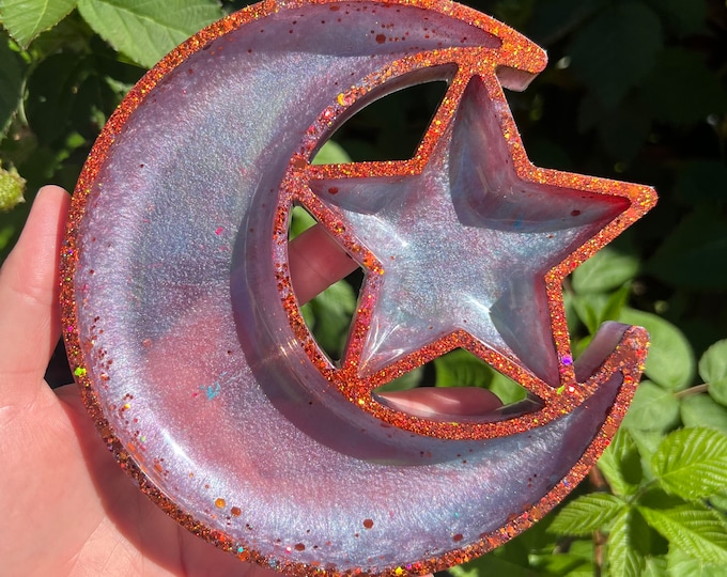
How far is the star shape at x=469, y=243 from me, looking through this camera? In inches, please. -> Approx. 10.5 in.
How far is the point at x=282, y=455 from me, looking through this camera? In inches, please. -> Approx. 10.3 in.
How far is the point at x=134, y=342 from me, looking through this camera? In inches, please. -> Approx. 10.1 in.
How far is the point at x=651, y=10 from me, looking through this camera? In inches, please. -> Approx. 13.2 in.
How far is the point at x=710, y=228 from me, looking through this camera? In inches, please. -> Approx. 14.0 in.
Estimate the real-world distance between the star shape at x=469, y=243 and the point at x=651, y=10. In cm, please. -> Approx. 12.9 cm.
